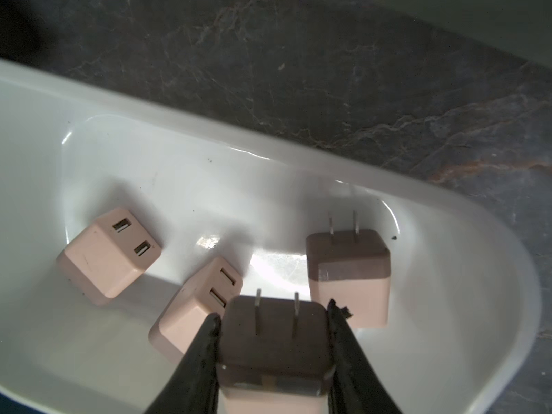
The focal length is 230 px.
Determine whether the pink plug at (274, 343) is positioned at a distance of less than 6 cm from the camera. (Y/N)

N.

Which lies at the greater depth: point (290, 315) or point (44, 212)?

Point (44, 212).

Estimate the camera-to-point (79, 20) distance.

About 12.1 cm.

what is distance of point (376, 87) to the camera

About 11.6 cm.

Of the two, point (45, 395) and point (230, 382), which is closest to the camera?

Point (230, 382).

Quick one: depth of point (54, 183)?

About 15.2 cm.

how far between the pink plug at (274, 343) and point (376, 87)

About 11.7 cm.

